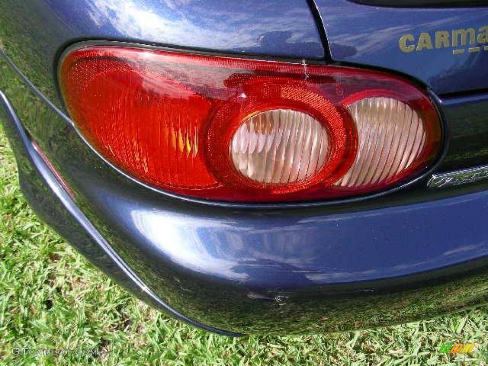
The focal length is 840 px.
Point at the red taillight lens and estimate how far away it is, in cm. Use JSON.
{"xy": [249, 125], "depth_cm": 83.3}
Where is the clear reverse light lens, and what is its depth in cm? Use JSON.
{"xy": [280, 146], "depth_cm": 83.7}
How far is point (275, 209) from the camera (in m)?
0.882
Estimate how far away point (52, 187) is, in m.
1.031
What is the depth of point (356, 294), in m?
0.896
